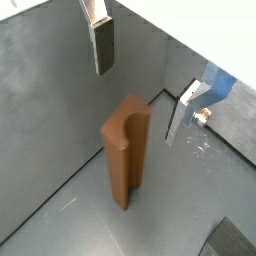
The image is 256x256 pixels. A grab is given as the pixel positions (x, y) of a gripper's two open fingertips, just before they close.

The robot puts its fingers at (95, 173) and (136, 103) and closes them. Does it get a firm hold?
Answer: Yes

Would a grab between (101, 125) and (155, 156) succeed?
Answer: Yes

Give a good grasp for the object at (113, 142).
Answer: [[91, 165], [156, 118]]

